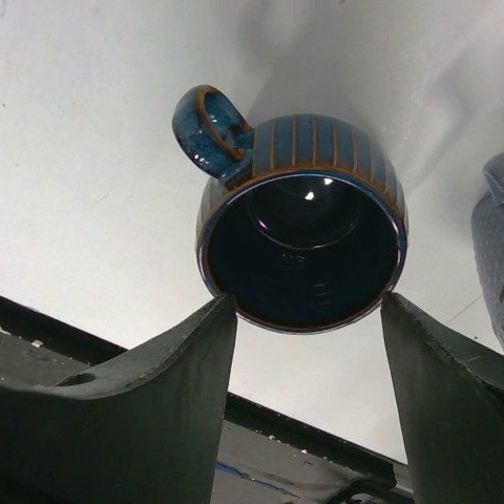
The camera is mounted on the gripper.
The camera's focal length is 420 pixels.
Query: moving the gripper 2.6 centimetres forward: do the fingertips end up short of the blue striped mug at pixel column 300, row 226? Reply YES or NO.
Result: YES.
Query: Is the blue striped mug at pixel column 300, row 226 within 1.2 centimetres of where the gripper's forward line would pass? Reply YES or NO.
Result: NO.
